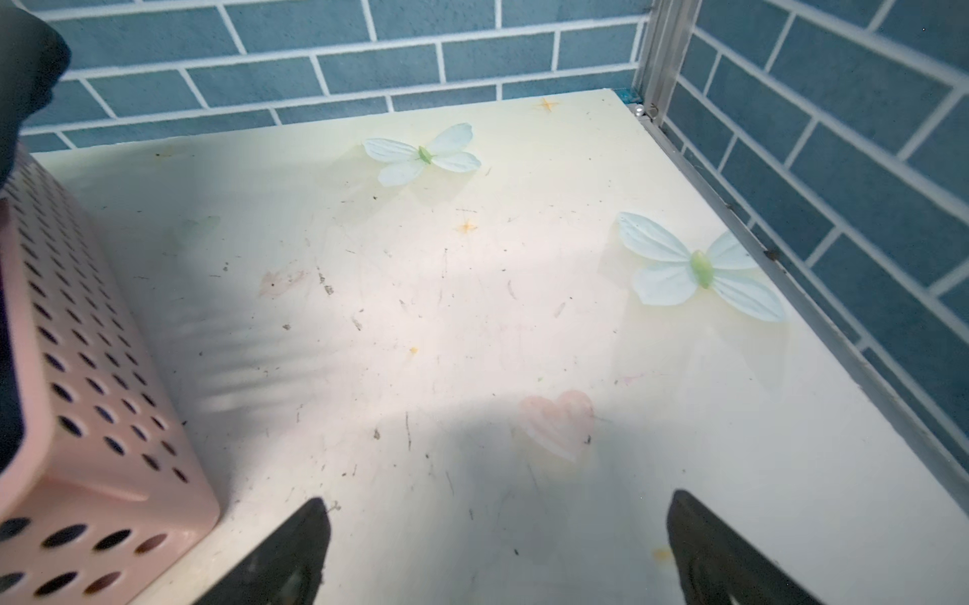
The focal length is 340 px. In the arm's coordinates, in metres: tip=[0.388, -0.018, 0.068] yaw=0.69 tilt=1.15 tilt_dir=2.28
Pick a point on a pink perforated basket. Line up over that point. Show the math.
Pink perforated basket: pixel (109, 505)
Spot straight below the gripper: (495, 542)
Gap right in the image ≈ -0.115 m
Gap up in the image ≈ 0.004 m
Image right, in the arm's axes = (cos(yaw), sin(yaw)) = (cos(0.69), sin(0.69)) = (0.771, 0.637)
Image up, in the arm's axes = (-sin(yaw), cos(yaw)) = (-0.637, 0.771)
Move = gap right × image right + gap up × image up = -0.115 × (0.771, 0.637) + 0.004 × (-0.637, 0.771) = (-0.091, -0.070) m
Goal = tip + move = (0.388, -0.018) + (-0.091, -0.070) = (0.297, -0.088) m
Distance to move = √((-0.091)² + (-0.070)²) = 0.115 m
Lined up to begin with (within 0.02 m)? 0.115 ≥ 0.02, so no
